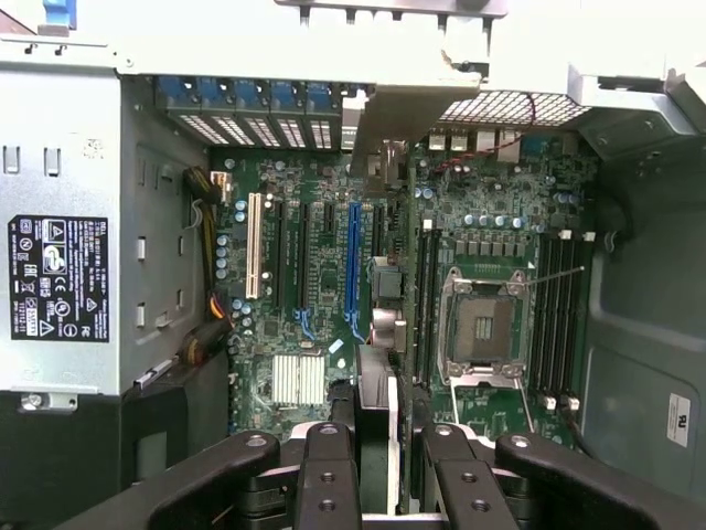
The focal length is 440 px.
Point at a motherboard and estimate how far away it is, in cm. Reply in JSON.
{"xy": [310, 251], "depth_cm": 36.6}
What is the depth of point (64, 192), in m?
0.216
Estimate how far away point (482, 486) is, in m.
0.082
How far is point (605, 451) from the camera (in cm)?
34.8
